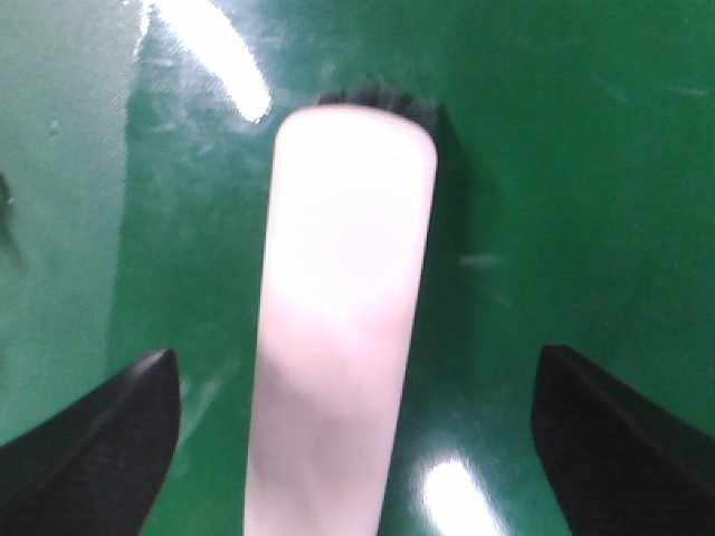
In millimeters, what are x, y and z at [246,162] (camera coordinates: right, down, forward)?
(-37, -30, 184)

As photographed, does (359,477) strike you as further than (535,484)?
No

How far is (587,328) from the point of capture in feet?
0.629

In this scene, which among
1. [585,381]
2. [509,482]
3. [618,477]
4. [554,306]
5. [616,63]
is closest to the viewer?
[618,477]

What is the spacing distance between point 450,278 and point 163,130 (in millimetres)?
108

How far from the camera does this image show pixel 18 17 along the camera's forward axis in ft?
0.576

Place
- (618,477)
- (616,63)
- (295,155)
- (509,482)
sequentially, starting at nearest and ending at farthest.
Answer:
(618,477)
(295,155)
(616,63)
(509,482)

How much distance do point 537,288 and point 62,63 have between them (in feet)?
0.568

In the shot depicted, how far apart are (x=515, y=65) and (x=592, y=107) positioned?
2.7 cm

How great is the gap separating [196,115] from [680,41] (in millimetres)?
151

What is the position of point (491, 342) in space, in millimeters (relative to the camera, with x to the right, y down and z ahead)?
(47, 32, 197)

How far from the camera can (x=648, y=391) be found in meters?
0.196

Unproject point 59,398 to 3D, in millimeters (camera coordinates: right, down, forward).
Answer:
(-114, 56, 215)

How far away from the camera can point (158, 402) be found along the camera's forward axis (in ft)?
0.314

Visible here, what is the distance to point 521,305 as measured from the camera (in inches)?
7.58

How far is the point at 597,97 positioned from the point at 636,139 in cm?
1.8

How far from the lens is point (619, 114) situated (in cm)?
17.3

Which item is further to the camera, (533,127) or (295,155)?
(533,127)

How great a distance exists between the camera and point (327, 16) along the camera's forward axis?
0.170m

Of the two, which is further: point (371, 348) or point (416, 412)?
point (416, 412)

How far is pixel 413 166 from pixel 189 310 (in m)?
0.113

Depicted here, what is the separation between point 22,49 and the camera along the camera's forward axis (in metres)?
0.178

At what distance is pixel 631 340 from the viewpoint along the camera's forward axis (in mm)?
191
